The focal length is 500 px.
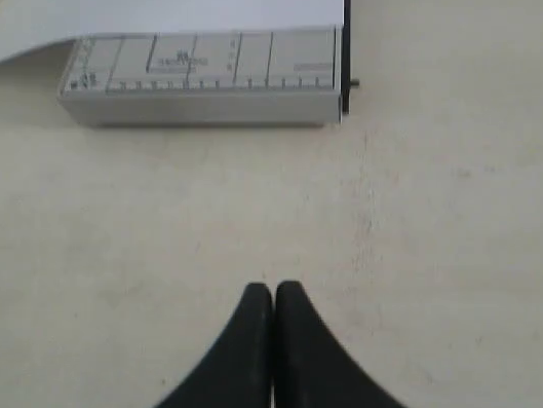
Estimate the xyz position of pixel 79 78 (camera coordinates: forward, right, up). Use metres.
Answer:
(0.307, -0.116, 0.076)

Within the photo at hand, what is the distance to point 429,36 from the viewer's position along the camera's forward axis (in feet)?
1.094

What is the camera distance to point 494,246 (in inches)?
10.24

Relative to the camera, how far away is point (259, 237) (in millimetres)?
280

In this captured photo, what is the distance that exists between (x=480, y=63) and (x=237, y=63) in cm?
15.3

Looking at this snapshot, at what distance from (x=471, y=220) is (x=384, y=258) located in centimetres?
5.1

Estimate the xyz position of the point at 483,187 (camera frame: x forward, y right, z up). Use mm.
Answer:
(276, 116, 9)

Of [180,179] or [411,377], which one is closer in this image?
[411,377]

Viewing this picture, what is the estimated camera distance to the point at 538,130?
0.946 ft

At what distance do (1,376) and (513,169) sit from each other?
290mm

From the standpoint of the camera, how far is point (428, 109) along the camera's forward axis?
0.305 meters

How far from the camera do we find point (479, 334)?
0.241 metres

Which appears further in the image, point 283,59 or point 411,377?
point 283,59

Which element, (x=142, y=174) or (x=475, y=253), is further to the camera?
(x=142, y=174)

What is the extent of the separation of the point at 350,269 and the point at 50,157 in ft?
0.665

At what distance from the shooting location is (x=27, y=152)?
330 mm

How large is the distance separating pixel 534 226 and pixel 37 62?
34.4 cm

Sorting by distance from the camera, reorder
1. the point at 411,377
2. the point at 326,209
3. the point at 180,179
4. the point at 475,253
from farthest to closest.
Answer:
the point at 180,179 → the point at 326,209 → the point at 475,253 → the point at 411,377

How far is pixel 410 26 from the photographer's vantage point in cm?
34.0

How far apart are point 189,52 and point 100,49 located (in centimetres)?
5.9

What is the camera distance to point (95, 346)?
0.866 feet

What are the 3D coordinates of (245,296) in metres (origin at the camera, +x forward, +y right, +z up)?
(0.108, -0.005, -0.020)

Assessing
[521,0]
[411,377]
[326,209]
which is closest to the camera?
[411,377]
